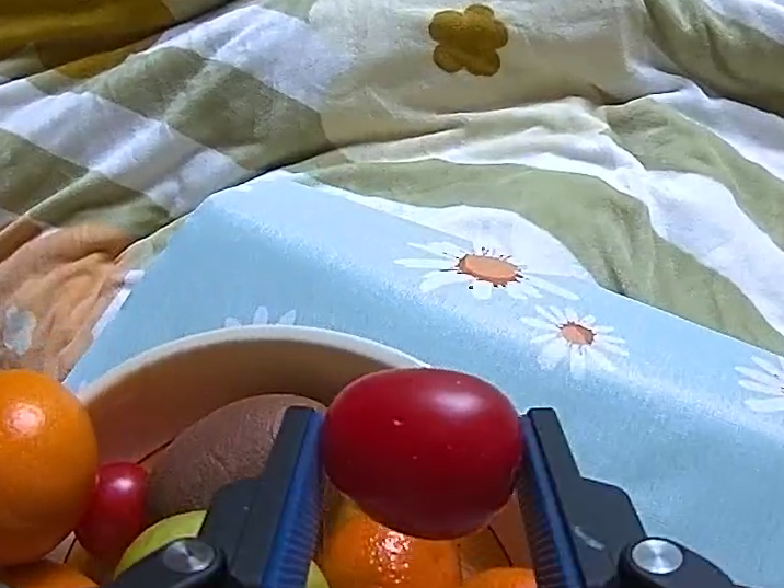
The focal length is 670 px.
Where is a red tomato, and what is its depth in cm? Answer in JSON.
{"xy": [422, 467], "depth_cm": 10.3}
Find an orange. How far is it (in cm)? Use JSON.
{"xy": [12, 467], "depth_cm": 14.7}
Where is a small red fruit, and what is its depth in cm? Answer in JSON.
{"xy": [116, 505], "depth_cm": 18.1}
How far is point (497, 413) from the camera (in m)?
0.109
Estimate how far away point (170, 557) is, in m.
0.077
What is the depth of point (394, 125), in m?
0.548
